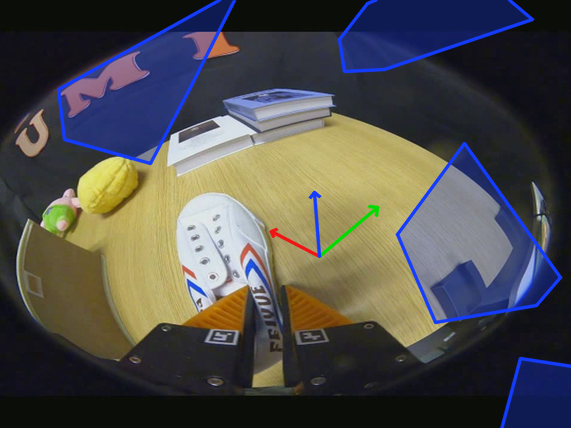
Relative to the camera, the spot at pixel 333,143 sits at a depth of 12 in.
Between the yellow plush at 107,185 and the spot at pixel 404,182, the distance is 19 in.
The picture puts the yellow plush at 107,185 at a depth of 10 in.
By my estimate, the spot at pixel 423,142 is 24 in from the camera.
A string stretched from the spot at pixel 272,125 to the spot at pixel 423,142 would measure 27 in.
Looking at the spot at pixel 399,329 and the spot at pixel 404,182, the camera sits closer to the spot at pixel 399,329.
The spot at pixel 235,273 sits 5 in from the camera.
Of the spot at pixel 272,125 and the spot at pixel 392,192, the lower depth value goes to the spot at pixel 392,192.
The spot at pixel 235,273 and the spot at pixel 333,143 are 11 in apart.
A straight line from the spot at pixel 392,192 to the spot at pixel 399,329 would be 7 in long.
